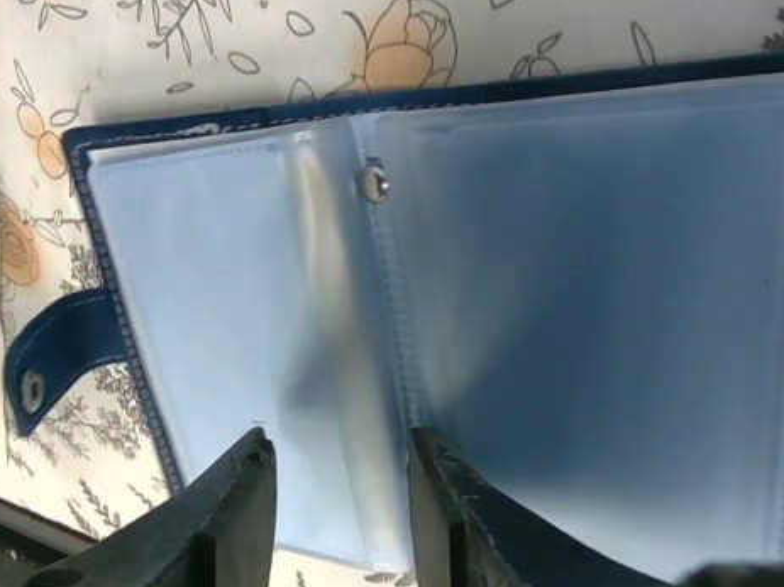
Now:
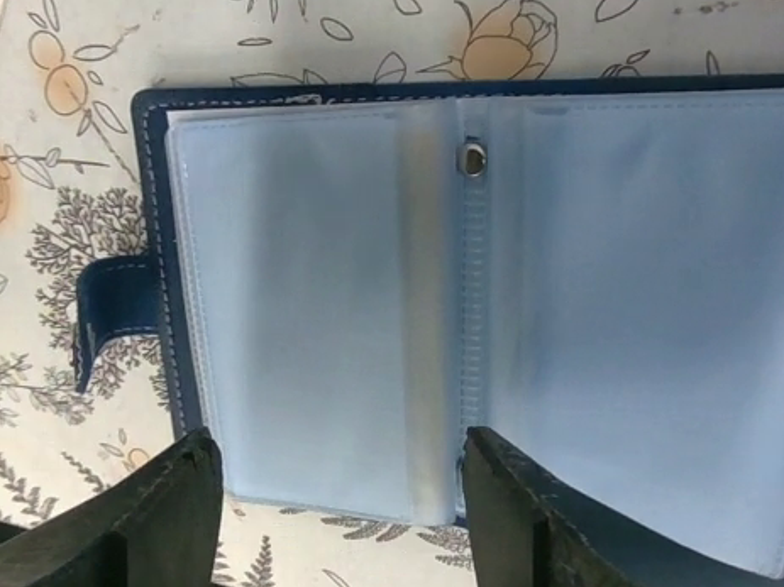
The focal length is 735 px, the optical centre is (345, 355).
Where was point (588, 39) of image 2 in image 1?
[489, 31]
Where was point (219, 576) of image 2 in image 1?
out of view
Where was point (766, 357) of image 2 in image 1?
[766, 408]
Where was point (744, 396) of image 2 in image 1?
[746, 456]
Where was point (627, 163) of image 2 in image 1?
[548, 178]
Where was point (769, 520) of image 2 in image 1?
out of view
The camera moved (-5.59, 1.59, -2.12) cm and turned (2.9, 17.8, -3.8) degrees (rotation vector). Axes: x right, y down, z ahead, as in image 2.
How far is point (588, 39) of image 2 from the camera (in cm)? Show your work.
Same point in image 1: (489, 31)
Lens distortion: small
Corrected for the turn = (489, 31) rotated by (-2.9, -17.8, 3.8) degrees = (277, 82)
Shift in x = 277 - 588 = -311 px
Pixels from centre = 277 - 345 = -68 px
Depth = (focal length × move right - pixels from centre × move ahead) / shift = (735 × (-5.59) - (-68) × (-2.12)) / (-311) = (-4108.65 - 144.16) / (-311) = -4252.81 / (-311) = 13.7 cm
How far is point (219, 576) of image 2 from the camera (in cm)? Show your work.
Same point in image 1: out of view, so can't triangulate
Depth by eye ≈ 22.0 cm
